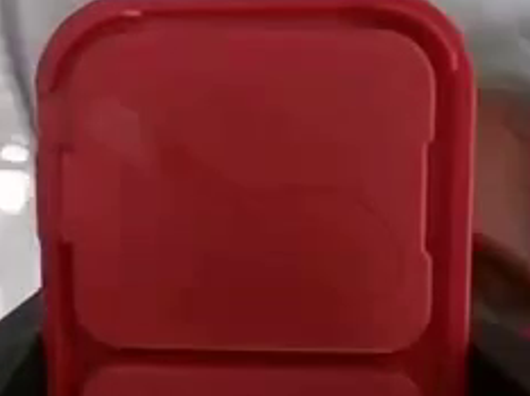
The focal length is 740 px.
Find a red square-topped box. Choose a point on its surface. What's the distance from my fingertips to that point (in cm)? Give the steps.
Where the fingertips would meet: at (240, 315), depth ≈ 10.9 cm
Red square-topped box: at (254, 168), depth ≈ 7.8 cm
Ahead = object depth - fingertip depth = 7.8 - 10.9 = -3.1 cm
Right of the fingertips ≈ -0.1 cm
Down from the fingertips ≈ -2.1 cm
Total distance = sqrt(ahead^2 + right^2 + down^2) = sqrt((-3.1)^2 + (-0.1)^2 + (-2.1)^2) = 3.7 cm
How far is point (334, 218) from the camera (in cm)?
7.8
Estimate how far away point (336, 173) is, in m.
0.08
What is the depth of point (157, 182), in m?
0.08
